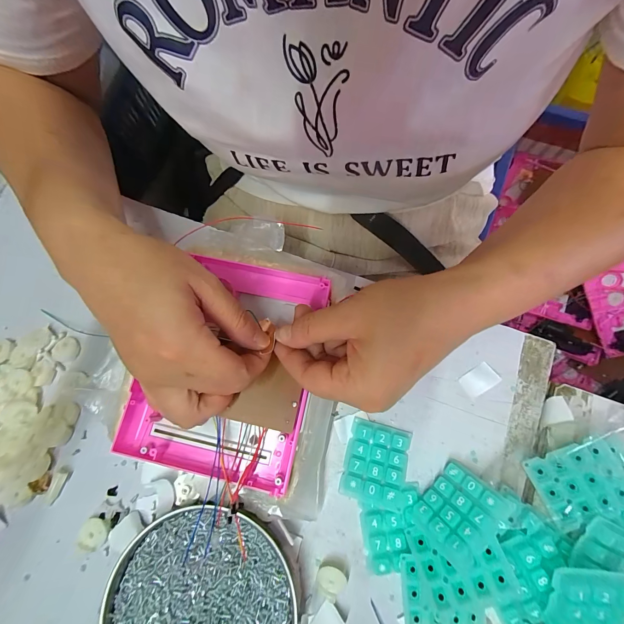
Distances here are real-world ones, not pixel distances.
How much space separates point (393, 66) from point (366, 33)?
19 mm

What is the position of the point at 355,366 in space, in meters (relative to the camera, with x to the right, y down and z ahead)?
(0.025, 0.031, 0.178)

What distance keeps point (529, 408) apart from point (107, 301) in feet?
1.054

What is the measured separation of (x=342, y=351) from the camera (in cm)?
22.2

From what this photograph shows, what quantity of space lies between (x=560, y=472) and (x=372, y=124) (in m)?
0.275

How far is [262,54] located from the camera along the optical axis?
0.171 meters

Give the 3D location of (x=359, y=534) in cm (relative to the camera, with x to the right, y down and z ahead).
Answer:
(3.7, 17.6, 24.7)

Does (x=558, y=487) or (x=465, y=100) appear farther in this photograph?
(x=558, y=487)

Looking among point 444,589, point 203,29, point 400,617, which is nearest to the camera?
point 203,29

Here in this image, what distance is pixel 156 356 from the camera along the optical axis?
0.167 m

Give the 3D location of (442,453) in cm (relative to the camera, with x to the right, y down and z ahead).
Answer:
(10.9, 11.8, 25.9)

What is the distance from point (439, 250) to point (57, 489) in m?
0.444

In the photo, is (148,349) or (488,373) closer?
(148,349)

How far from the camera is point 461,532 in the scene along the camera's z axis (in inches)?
8.46

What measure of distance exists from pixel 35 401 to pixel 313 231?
310 millimetres

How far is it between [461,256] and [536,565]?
0.966 feet

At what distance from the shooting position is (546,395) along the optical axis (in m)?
0.264

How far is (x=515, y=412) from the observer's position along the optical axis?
0.867 ft

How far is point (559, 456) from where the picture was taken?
0.231m

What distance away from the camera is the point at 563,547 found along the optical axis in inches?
8.71

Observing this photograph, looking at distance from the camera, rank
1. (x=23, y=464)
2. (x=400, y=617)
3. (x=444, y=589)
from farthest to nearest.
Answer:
1. (x=23, y=464)
2. (x=400, y=617)
3. (x=444, y=589)

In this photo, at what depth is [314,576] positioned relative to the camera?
24.1 cm

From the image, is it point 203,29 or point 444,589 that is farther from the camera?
point 444,589
